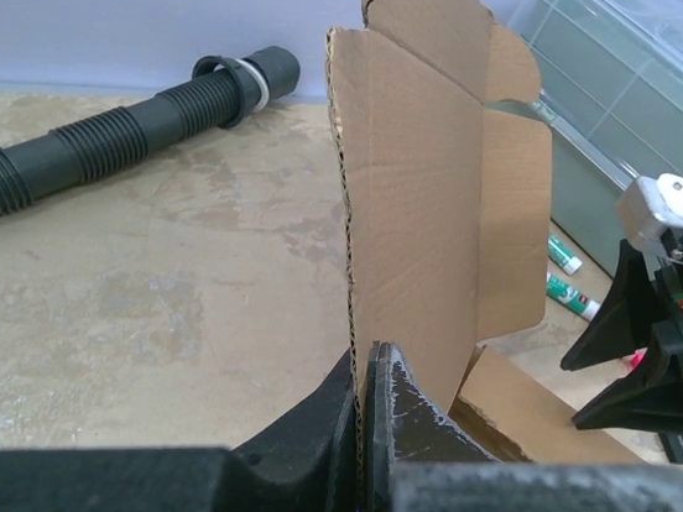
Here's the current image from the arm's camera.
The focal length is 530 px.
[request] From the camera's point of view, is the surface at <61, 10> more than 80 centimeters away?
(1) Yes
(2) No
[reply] 2
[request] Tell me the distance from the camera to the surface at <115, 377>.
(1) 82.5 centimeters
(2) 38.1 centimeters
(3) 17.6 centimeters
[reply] 2
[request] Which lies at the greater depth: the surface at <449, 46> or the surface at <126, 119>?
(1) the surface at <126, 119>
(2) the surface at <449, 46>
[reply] 1
